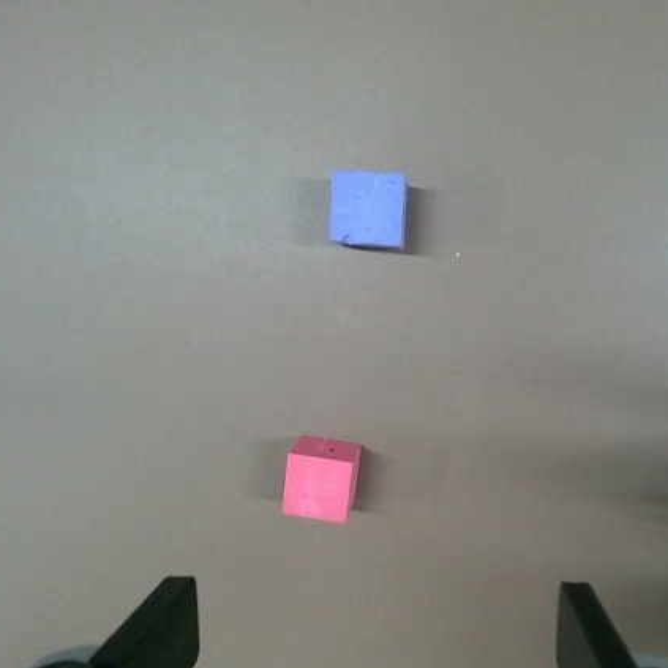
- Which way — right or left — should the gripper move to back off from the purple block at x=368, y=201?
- Right.
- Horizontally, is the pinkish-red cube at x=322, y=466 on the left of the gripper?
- Yes.
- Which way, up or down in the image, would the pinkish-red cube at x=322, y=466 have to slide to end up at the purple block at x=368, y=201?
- Up.
